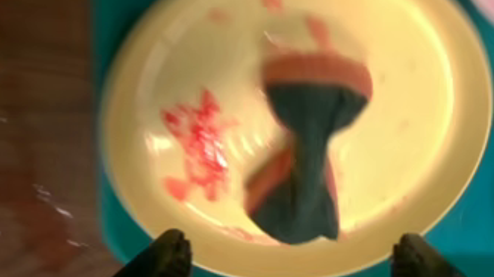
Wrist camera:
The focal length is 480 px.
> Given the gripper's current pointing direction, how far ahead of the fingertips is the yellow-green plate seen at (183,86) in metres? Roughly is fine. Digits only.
0.14
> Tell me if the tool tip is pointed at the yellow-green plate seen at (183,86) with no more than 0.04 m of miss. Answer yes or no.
No.
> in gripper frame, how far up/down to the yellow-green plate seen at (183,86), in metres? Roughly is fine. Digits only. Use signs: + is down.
0.03
